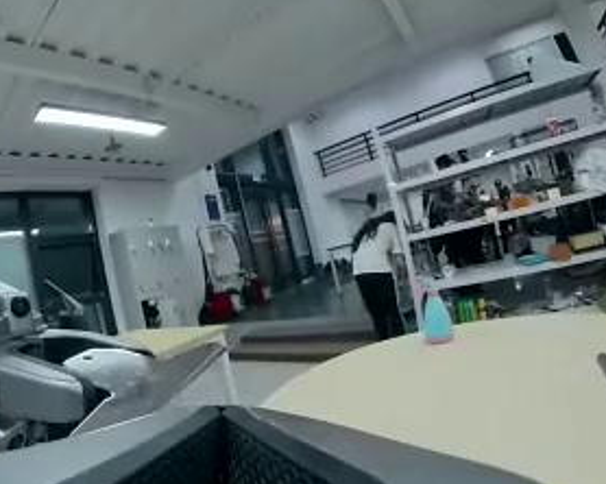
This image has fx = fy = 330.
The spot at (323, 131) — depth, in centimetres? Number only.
505.5
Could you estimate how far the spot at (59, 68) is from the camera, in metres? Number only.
1.701
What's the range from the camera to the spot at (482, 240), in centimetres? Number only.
292.1
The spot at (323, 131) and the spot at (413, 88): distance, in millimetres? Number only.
1716
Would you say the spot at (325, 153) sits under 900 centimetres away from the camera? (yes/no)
Yes
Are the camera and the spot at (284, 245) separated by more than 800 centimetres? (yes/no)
No
